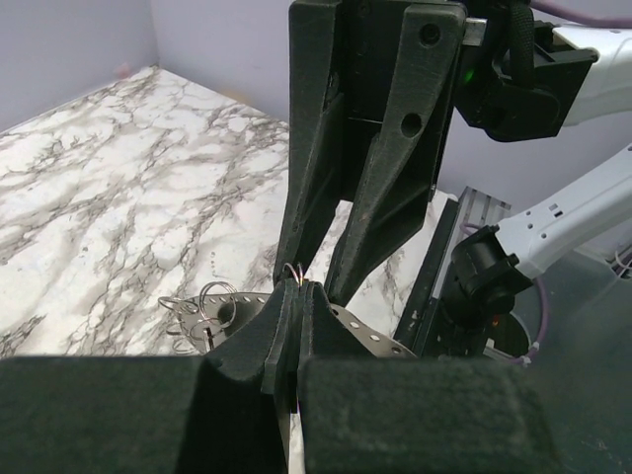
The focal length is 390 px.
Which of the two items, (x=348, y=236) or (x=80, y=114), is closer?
(x=348, y=236)

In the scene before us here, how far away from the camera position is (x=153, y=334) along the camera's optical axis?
45.6 centimetres

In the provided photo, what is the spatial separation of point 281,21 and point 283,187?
316 millimetres

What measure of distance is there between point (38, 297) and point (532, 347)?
0.646m

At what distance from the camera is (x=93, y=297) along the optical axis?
473 millimetres

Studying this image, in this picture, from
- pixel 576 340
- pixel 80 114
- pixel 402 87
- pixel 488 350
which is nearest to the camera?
pixel 402 87

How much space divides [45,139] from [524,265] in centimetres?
74.5

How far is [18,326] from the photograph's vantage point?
1.418 feet

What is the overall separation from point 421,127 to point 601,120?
0.619 metres

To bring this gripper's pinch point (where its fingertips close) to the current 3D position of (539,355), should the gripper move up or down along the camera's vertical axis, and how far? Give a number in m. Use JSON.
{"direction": "down", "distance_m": 0.139}

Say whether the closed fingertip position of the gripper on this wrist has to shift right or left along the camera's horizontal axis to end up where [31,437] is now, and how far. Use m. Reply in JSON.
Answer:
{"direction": "left", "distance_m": 0.016}

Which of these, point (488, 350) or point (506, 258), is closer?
point (506, 258)

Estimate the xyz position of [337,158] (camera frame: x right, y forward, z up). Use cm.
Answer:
(0.9, 19.3, 4.2)

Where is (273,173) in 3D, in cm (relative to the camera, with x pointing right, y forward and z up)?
(-8.2, 69.1, 12.2)

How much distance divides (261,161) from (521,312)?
0.501m

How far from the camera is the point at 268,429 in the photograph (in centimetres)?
6.0

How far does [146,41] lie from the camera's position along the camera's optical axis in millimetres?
830

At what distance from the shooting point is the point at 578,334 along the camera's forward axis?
0.573 metres

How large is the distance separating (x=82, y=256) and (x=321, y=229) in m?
0.446

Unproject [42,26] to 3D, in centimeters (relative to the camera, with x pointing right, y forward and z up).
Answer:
(-45.5, 63.1, 35.5)

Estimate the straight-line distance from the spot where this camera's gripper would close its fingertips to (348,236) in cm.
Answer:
2.8

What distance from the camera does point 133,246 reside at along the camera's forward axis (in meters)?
0.534

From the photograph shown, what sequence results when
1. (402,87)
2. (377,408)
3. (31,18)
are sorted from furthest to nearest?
(31,18), (402,87), (377,408)

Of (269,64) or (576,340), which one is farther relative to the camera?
(269,64)

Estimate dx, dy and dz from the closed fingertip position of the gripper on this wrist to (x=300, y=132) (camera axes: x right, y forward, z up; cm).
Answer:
(-0.1, 1.8, 6.6)

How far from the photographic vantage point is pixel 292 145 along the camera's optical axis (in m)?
0.169

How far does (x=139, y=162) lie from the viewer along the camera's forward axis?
0.647 m
